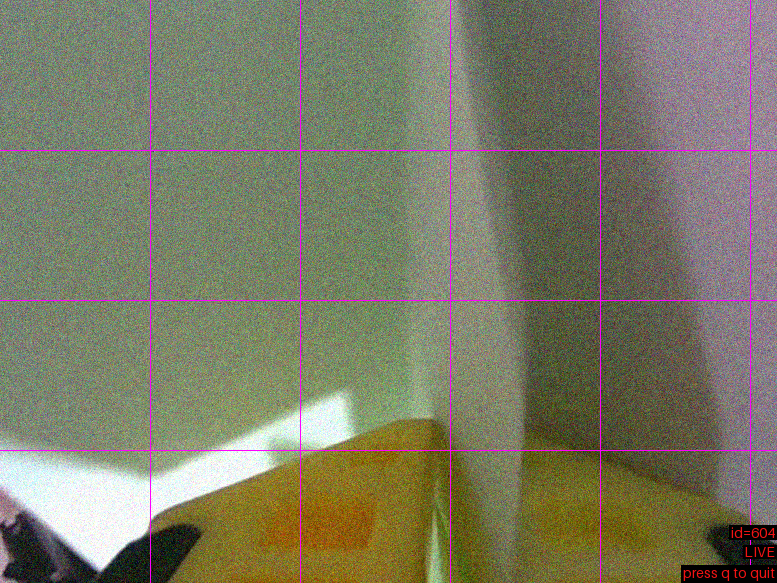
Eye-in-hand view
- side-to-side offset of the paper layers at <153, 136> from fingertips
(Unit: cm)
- left: 4.1 centimetres
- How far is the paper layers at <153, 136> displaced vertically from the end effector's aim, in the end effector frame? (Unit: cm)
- up: 3.9 centimetres
